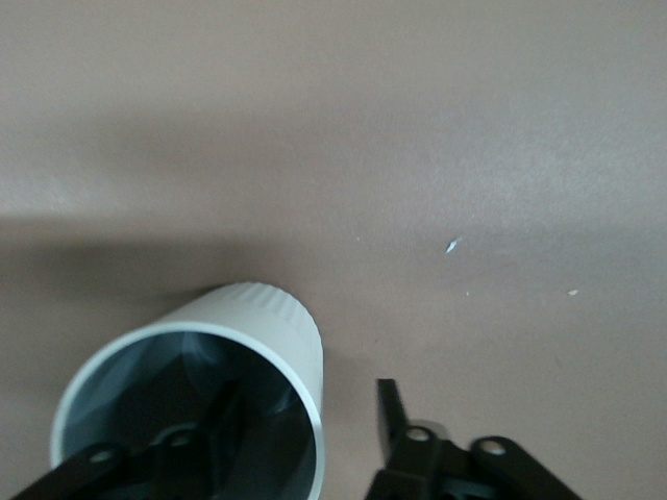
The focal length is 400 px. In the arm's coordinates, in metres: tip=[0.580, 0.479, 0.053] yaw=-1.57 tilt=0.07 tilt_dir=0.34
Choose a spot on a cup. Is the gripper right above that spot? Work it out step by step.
Cup: at (266, 324)
Going straight down, the gripper lands at: (309, 398)
Error right in the picture ≈ -0.014 m
Error up in the picture ≈ 0.035 m
Picture right, in the arm's axes = (cos(yaw), sin(yaw)) = (cos(-1.57), sin(-1.57)) = (0.001, -1.000)
Picture up, in the arm's axes = (-sin(yaw), cos(yaw)) = (1.000, 0.001)
Move = error right × picture right + error up × picture up = -0.014 × (0.001, -1.000) + 0.035 × (1.000, 0.001) = (0.035, 0.014) m
New position = tip + move = (0.580, 0.479) + (0.035, 0.014) = (0.615, 0.493) m
Distance to move = √(0.035² + 0.014²) = 0.038 m
Lined up (within 0.02 m)? 0.038 ≥ 0.02, so no
